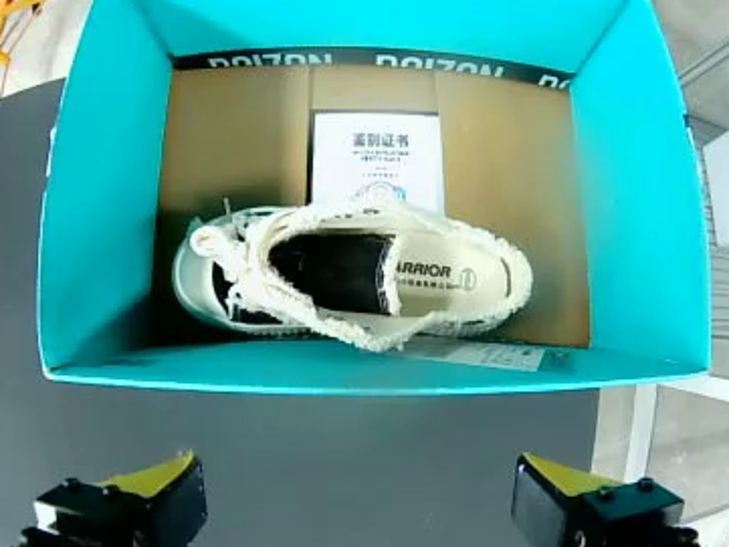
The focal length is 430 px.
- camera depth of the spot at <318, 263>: 28.1 cm
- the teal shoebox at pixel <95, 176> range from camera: 24.7 cm
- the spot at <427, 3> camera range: 28.2 cm
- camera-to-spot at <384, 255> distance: 27.6 cm
